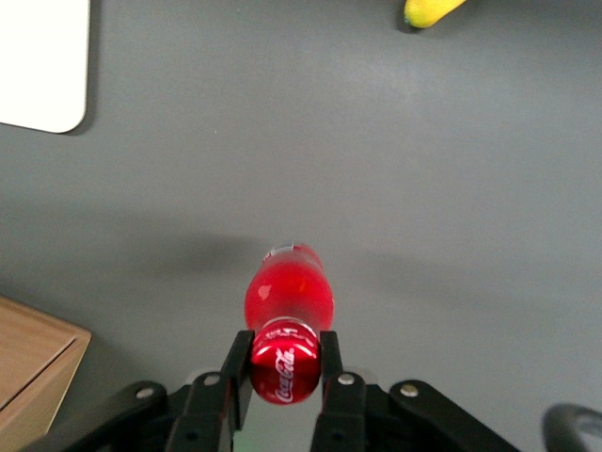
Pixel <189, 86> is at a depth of 43.6 centimetres.
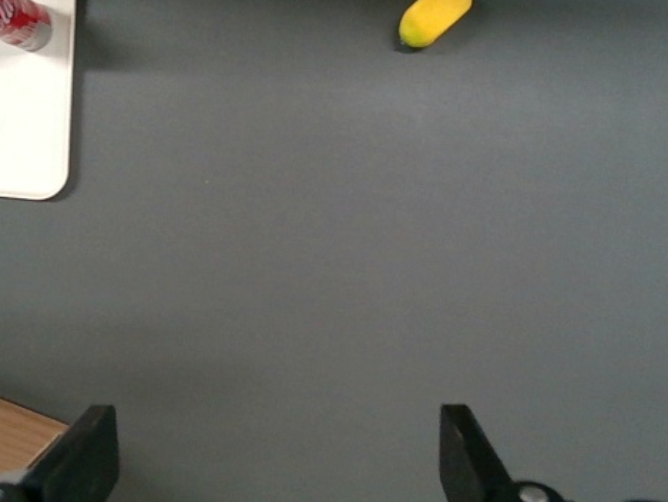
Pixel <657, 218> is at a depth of 64.9 centimetres.
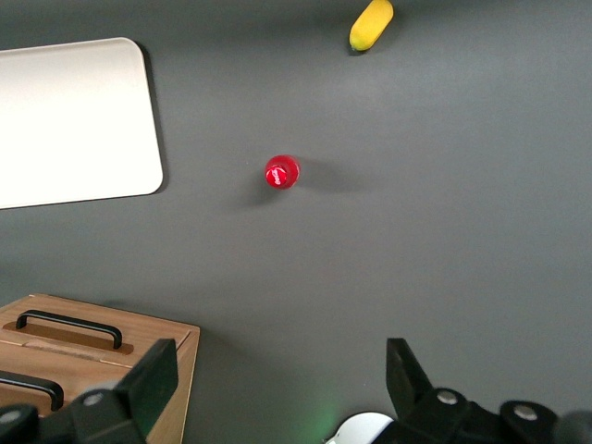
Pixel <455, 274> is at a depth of 67.4 centimetres.
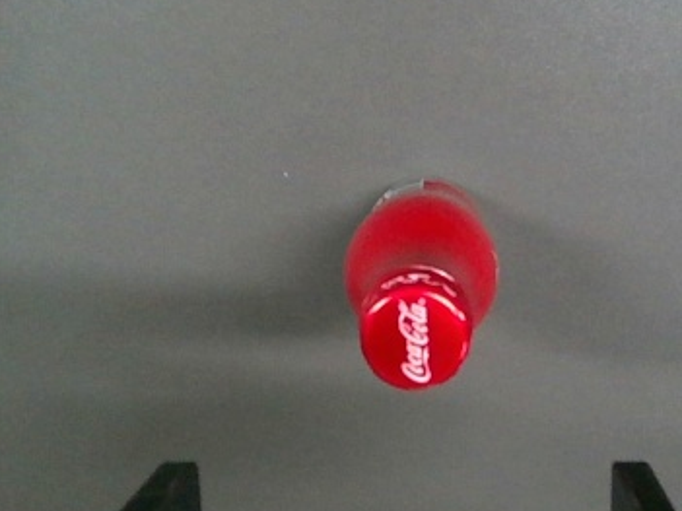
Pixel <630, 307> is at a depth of 35.2 centimetres.
